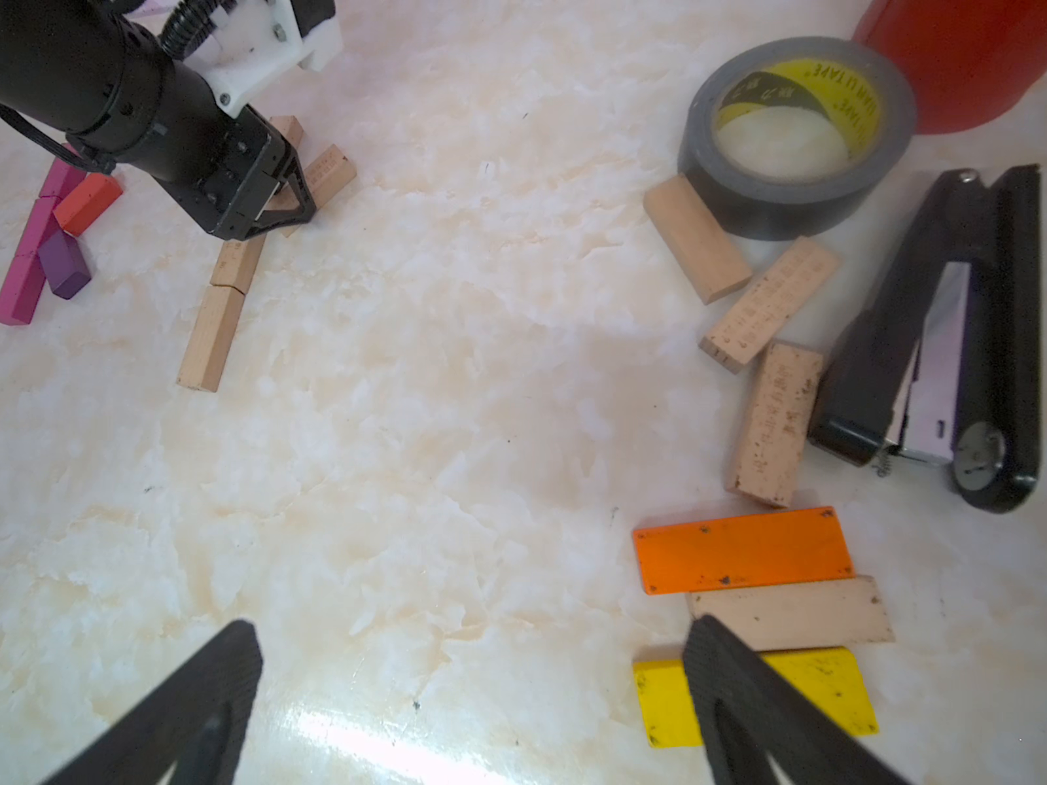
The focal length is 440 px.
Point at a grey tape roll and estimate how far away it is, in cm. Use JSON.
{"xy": [829, 77], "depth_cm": 25.1}
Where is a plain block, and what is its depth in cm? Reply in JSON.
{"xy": [707, 254], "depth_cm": 25.2}
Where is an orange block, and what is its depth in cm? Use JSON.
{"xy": [767, 549], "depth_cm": 20.5}
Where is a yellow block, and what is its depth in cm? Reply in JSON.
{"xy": [820, 672], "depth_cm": 18.7}
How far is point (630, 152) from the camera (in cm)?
29.8
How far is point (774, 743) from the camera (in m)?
0.069
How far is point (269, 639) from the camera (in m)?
0.268
